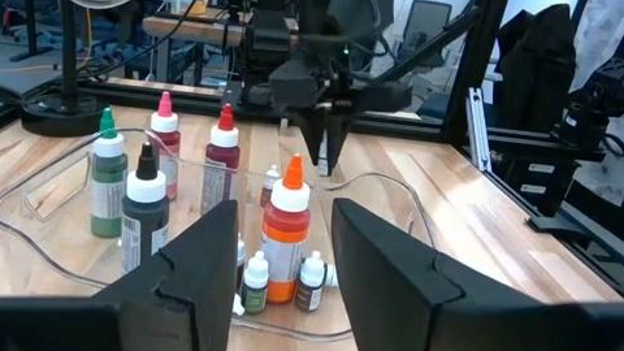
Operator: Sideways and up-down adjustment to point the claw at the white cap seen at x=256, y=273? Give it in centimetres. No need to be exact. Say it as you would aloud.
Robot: One centimetre to the left and fourteen centimetres down.
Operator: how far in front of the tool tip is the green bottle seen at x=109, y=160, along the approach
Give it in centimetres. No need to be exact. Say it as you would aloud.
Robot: Twenty-four centimetres.
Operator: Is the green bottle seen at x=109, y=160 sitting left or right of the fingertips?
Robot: Left.
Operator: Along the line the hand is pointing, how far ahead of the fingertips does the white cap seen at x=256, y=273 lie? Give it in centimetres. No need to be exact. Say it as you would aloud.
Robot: Seventeen centimetres.
